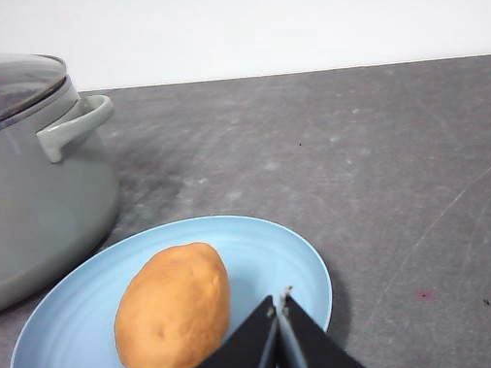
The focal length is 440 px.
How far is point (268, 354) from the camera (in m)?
0.102
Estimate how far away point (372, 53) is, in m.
0.696
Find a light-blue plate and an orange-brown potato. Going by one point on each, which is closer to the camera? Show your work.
Light-blue plate: pixel (64, 350), depth ≈ 29.1 cm
Orange-brown potato: pixel (172, 317), depth ≈ 23.3 cm
Compare the depths: 23.3 < 29.1
Answer: orange-brown potato
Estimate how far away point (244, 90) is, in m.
0.709
